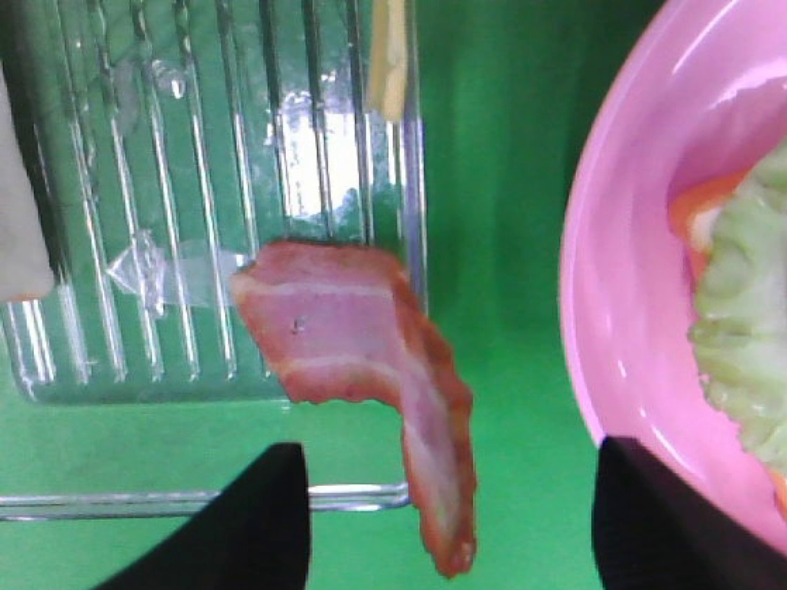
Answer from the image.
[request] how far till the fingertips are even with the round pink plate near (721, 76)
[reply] About 8.5 cm
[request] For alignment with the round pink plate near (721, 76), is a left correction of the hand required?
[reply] No
